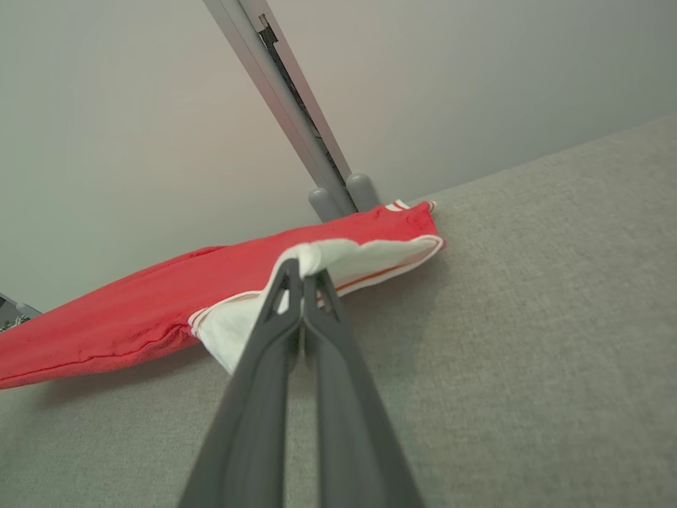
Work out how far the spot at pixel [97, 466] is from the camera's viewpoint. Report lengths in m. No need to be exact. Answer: 0.22 m
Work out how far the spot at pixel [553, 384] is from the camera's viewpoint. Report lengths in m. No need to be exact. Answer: 0.16 m
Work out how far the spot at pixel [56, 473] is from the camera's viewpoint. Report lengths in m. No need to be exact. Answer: 0.23 m
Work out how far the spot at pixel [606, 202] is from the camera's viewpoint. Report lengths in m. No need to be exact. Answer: 0.21 m
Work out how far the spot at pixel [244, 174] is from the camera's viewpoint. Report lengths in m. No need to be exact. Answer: 0.57 m
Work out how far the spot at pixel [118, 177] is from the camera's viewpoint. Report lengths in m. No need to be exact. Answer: 0.58 m
